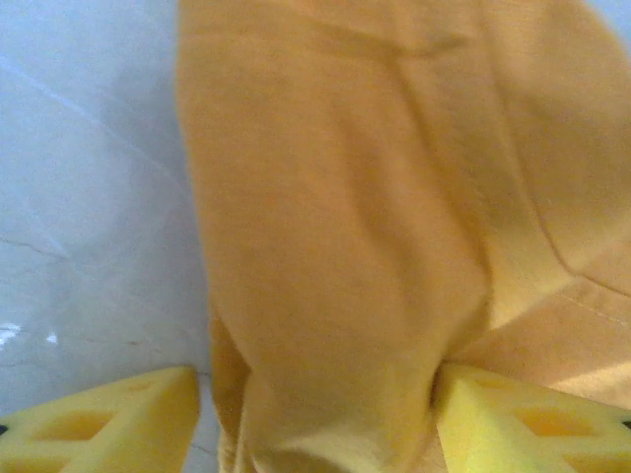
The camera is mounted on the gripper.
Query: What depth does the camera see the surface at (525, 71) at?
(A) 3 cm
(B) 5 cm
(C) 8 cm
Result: C
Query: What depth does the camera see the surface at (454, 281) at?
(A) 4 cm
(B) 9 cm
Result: B
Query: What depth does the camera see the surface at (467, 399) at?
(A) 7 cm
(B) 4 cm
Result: A
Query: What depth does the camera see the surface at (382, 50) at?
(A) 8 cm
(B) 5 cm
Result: A
